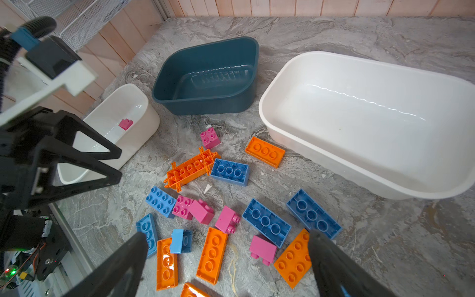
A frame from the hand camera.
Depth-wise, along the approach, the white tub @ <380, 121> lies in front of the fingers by 7 in.
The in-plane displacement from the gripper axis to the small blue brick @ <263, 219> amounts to 2 in right and 5 in down.
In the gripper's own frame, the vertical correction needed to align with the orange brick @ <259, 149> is 2 in down.
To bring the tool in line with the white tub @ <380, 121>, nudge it right.
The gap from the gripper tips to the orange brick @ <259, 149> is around 9 in.
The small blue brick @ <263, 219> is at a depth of 10 in.
